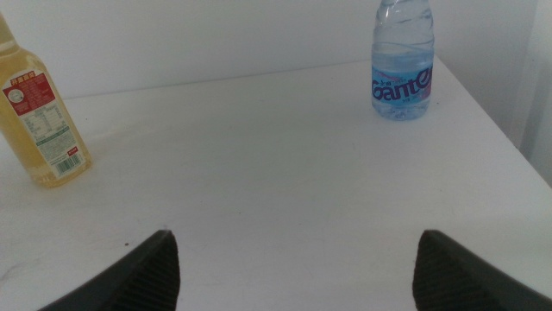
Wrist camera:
fingertips → the bottle seen at [403, 30] (metres) = 0.350
